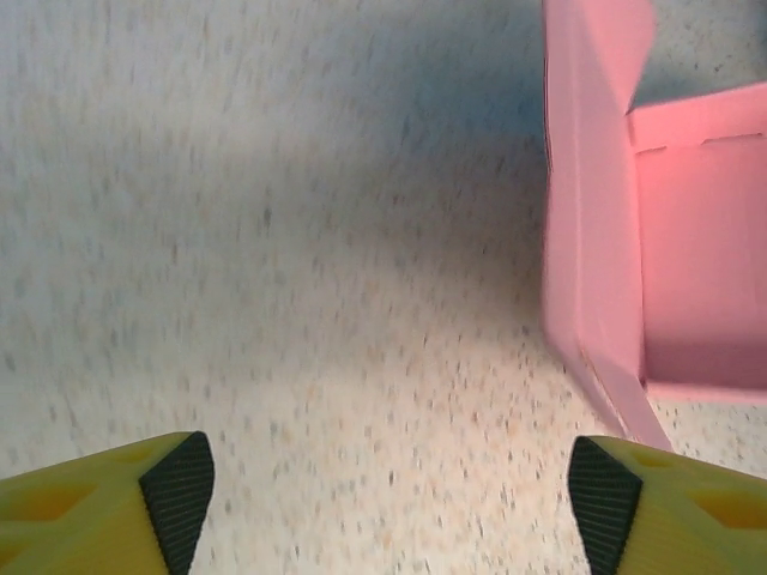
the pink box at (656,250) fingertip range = 0.226 metres.
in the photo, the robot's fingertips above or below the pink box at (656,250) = Below.
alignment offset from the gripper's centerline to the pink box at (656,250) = Right by 0.146 metres; down by 0.025 metres.
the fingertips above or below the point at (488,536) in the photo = Above.
